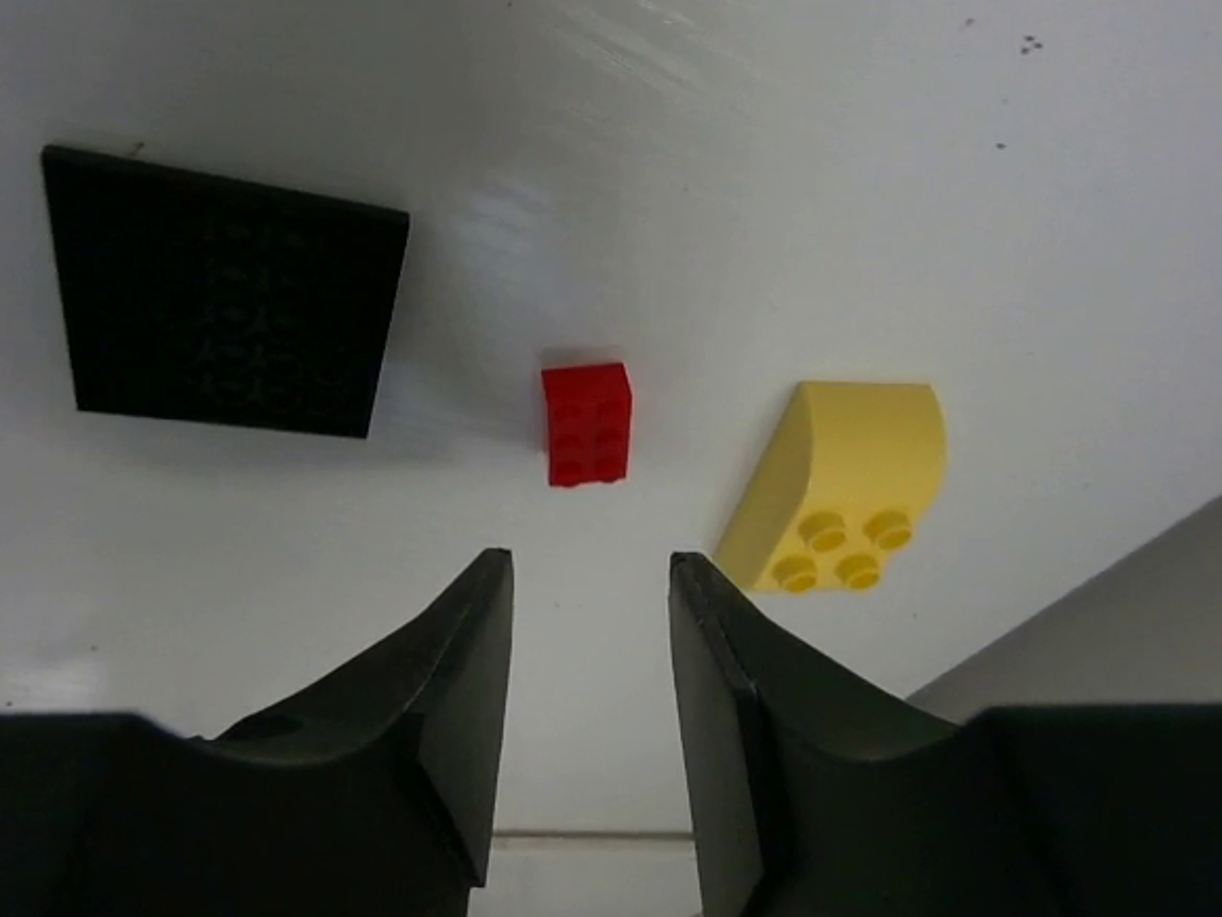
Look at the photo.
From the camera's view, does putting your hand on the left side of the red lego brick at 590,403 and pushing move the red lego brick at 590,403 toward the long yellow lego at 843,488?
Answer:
yes
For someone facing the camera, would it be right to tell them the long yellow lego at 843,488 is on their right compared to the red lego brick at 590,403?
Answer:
no
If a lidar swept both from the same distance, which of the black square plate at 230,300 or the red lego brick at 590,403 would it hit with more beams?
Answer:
the black square plate
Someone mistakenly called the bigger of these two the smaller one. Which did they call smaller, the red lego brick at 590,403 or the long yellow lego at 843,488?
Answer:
the long yellow lego
